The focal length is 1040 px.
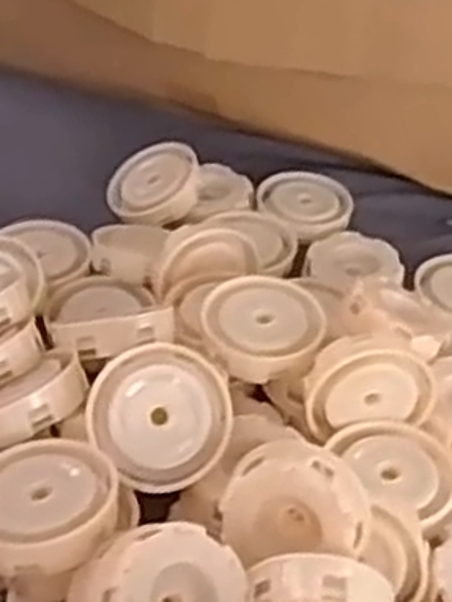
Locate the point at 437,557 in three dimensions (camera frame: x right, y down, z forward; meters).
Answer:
(0.097, 0.116, 0.484)

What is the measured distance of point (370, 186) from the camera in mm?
766

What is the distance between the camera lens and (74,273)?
2.121 ft

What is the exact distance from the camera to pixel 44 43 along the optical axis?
30.59 inches

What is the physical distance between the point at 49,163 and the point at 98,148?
1.60 inches

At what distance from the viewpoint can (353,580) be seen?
45.1 cm

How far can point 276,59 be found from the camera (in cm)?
65.4

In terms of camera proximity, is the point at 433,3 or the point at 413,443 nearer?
the point at 413,443

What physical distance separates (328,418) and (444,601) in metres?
0.109

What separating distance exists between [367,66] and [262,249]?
0.456 feet

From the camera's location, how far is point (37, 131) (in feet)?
2.559

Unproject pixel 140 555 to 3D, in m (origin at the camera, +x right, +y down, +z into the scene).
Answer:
(-0.034, 0.103, 0.435)

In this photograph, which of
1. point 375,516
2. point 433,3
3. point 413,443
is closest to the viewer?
point 375,516

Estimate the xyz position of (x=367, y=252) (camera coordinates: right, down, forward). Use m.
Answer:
(0.094, -0.032, 0.682)

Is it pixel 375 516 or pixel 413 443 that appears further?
pixel 413 443

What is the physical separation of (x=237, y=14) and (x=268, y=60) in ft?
0.121

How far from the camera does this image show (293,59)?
2.138 ft

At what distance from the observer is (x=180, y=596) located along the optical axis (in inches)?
17.69

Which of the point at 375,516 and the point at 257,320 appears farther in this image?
the point at 257,320

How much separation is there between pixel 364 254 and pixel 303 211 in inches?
2.17

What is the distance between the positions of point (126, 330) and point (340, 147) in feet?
0.891

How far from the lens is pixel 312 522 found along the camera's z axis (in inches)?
18.58

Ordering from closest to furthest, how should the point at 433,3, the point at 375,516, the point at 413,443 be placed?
the point at 375,516
the point at 413,443
the point at 433,3
